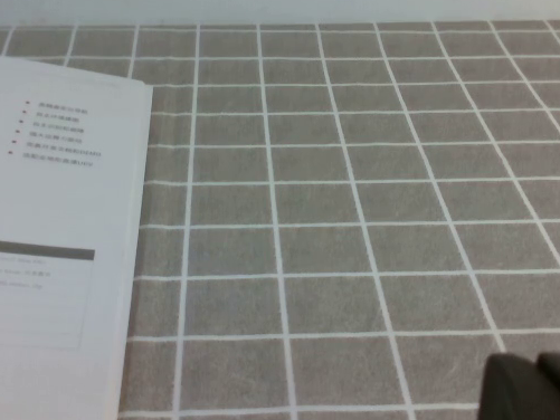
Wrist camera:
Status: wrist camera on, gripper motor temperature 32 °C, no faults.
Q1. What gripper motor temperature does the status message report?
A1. The status message reports a gripper motor temperature of 32 °C.

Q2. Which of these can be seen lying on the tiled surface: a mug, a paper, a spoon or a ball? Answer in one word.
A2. Paper

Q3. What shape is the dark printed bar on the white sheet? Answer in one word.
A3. Rectangular

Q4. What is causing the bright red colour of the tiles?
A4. The tiles are not bright red; they are grey with pale lines between them.

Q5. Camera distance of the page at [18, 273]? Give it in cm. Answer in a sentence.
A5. I'd estimate 32.6 centimetres.

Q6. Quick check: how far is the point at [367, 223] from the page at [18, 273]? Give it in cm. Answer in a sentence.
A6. They're about 18.5 centimetres apart.

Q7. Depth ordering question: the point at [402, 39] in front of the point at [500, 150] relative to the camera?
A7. No

